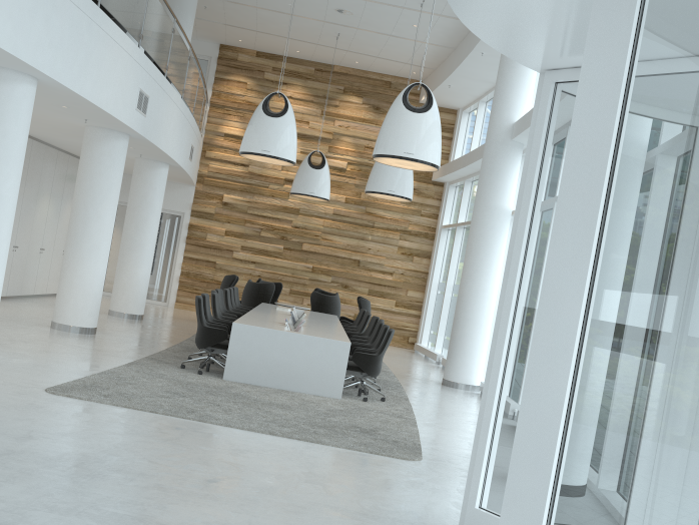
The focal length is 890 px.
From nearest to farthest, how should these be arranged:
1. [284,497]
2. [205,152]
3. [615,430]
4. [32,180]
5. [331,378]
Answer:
[615,430]
[284,497]
[331,378]
[32,180]
[205,152]

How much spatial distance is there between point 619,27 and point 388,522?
3.92 metres

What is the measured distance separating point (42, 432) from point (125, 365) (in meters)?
4.19

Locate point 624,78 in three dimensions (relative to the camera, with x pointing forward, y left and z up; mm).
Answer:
(2810, -869, 580)

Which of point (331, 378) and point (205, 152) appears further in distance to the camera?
point (205, 152)

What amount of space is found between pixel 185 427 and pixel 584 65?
576 cm

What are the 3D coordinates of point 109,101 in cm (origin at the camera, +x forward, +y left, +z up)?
(1166, 310, 208)

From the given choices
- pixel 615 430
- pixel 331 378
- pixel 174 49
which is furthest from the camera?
pixel 174 49

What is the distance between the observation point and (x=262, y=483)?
6299 mm

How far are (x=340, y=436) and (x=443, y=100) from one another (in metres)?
14.5

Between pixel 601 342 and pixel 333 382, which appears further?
pixel 333 382

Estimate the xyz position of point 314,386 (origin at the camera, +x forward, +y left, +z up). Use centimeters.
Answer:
(1113, 43, -156)

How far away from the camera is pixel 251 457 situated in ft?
23.2

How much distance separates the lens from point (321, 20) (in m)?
18.7

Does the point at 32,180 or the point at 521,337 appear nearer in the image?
the point at 521,337

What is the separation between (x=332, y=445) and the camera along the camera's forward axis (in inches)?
319

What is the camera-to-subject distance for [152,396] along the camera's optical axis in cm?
902

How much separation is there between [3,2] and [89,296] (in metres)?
5.88

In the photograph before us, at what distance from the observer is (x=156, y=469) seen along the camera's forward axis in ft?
20.3

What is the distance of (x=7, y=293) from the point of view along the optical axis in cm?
1691

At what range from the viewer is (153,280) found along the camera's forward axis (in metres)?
22.5

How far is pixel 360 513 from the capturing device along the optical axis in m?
5.94

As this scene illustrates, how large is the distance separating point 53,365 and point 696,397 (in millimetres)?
8649
